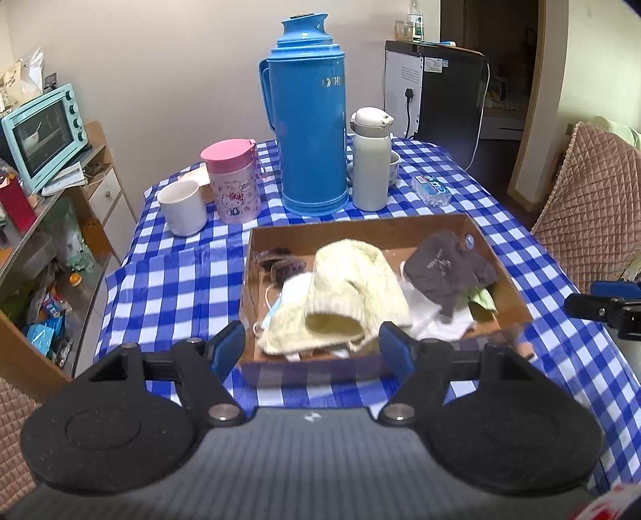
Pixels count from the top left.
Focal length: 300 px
Which should a helper touch first if told to work through the objects from right to left in this photo, the pink cup seen at (230, 159) or the white flask seen at (370, 123)?

the white flask

If the white flask seen at (370, 123) were nudged slightly to the left from the camera's view, would the white flask seen at (370, 123) and the pink cup seen at (230, 159) end up closer together or further apart?

closer together

